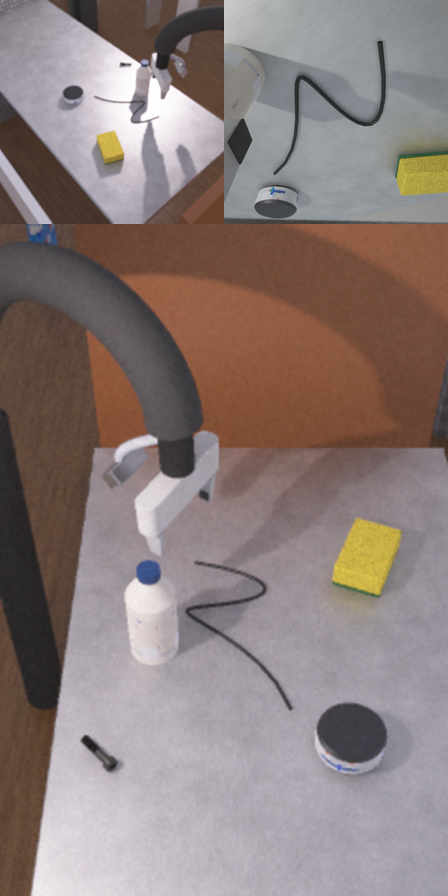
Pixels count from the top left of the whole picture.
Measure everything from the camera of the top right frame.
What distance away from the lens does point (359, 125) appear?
258 millimetres

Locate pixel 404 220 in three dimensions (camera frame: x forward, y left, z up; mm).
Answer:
(567, -216, -339)

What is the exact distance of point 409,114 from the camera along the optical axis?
0.809 ft

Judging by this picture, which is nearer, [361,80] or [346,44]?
[346,44]

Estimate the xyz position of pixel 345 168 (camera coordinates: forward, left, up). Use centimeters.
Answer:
(32.8, -1.8, -10.3)

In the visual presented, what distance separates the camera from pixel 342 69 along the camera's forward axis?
0.200 m

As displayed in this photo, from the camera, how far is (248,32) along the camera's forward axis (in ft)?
0.563

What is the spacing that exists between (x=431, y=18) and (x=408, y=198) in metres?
0.384

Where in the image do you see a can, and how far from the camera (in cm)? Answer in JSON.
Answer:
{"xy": [276, 201], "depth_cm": 33.5}

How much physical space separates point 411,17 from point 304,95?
0.455 ft

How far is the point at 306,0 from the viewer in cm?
15.6

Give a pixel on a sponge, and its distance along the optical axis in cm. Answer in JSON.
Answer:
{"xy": [430, 173], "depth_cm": 27.6}

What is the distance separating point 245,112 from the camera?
0.154 metres

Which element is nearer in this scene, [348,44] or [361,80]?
[348,44]

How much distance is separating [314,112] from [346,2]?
0.434ft

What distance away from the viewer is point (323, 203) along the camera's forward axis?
1.384ft

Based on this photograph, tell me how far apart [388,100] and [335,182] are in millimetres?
213

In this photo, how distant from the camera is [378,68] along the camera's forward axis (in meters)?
0.201

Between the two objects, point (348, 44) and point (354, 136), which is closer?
point (348, 44)
